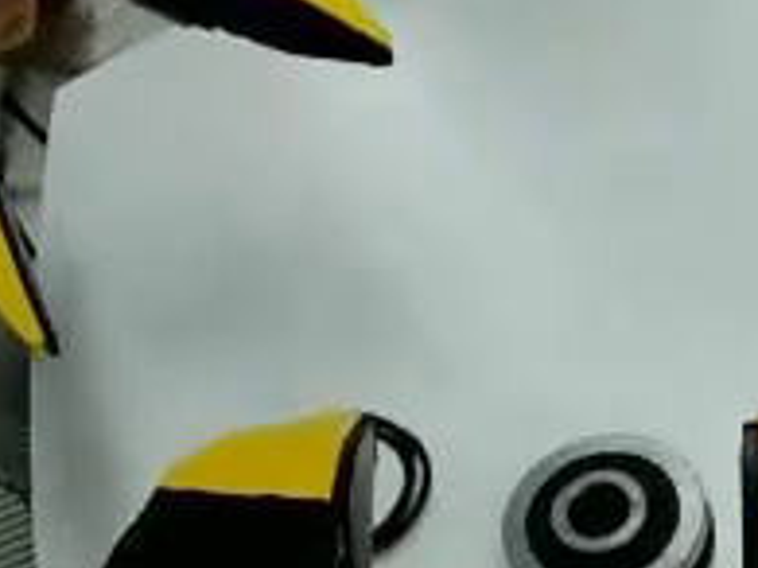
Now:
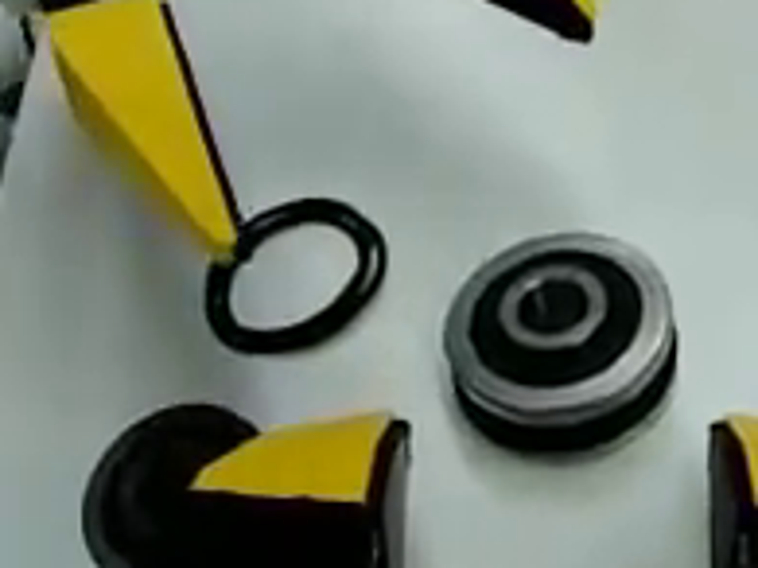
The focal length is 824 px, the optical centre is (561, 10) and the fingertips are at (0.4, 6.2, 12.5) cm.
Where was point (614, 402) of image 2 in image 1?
out of view
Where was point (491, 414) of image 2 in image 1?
out of view
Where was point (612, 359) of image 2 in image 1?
[657, 553]
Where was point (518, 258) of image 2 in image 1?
[562, 462]
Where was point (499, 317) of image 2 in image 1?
[551, 522]
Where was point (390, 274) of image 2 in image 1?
[435, 479]
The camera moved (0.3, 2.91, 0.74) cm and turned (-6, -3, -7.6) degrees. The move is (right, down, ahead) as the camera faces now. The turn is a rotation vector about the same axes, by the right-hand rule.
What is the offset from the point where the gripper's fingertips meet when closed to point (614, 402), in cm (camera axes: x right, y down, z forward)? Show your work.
Match in image 1: out of view, so can't triangulate
Depth by eye ≈ 12.7 cm
Right of the camera ≈ 0.9 cm
Down from the camera ≈ 6.6 cm
Offset = (right, down, depth) - fingertips = (0.9, 6.6, 12.7) - (0.4, 6.2, 12.5) = (0.5, 0.4, 0.2) cm
Between the fingers? yes
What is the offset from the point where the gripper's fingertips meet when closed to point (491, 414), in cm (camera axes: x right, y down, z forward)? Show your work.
Match in image 1: out of view, so can't triangulate
Depth by eye ≈ 13.1 cm
Right of the camera ≈ -1.2 cm
Down from the camera ≈ 7.0 cm
Offset = (right, down, depth) - fingertips = (-1.2, 7.0, 13.1) - (0.4, 6.2, 12.5) = (-1.6, 0.8, 0.6) cm
Between the fingers? maybe
